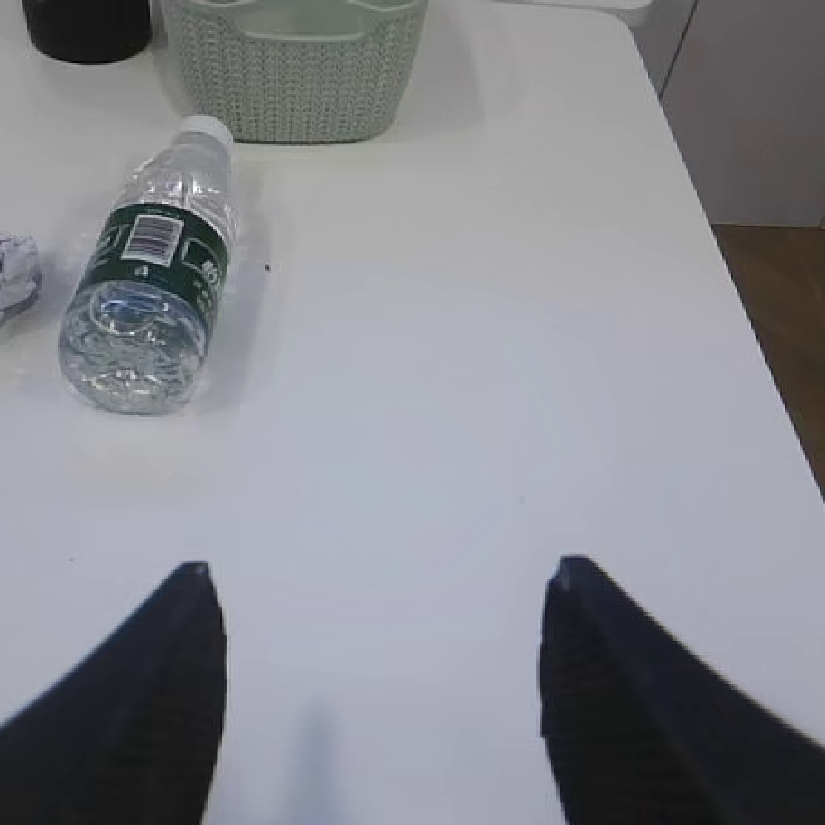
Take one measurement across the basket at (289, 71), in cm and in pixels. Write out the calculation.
True span ≈ 13.4 cm
Opposite edges: (181, 72), (410, 72)
Span in the image = 410 - 181 = 229 px
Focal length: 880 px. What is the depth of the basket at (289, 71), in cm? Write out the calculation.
Depth = focal length * true span / span in the image = 880 * 13.4 / 229 = 51.5 cm
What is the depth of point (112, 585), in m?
0.35
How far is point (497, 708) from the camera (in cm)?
33.8
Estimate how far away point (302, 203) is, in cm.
51.3
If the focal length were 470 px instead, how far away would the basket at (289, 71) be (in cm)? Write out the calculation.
Depth = focal length * true span / span in the image = 470 * 13.4 / 229 = 27.5 cm
